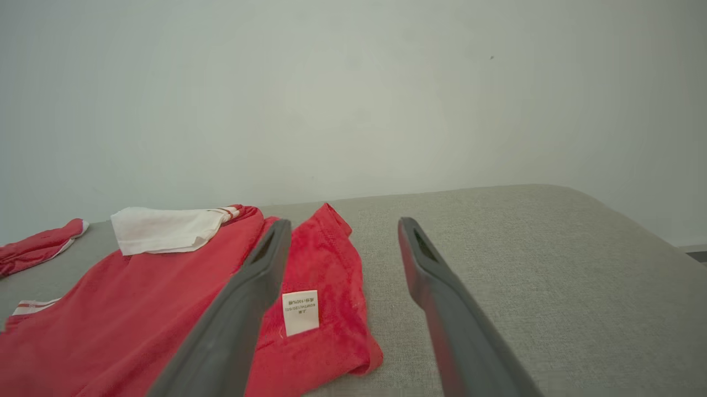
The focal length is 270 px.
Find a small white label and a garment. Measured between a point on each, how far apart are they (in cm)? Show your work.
Small white label: pixel (300, 302), depth: about 20.9 cm
Garment: pixel (153, 230), depth: about 33.3 cm
Offset in the image plane: about 21.6 cm
Depth offset = 33.3 - 20.9 = 12.4 cm
Total distance = sqrt(offset in the image plane^2 + depth offset^2) = sqrt(21.6^2 + 12.4^2) = 24.9 cm
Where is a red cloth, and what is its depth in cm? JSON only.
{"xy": [50, 244], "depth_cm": 42.2}
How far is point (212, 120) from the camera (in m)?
0.593
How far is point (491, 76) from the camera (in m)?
0.513
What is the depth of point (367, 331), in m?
0.199
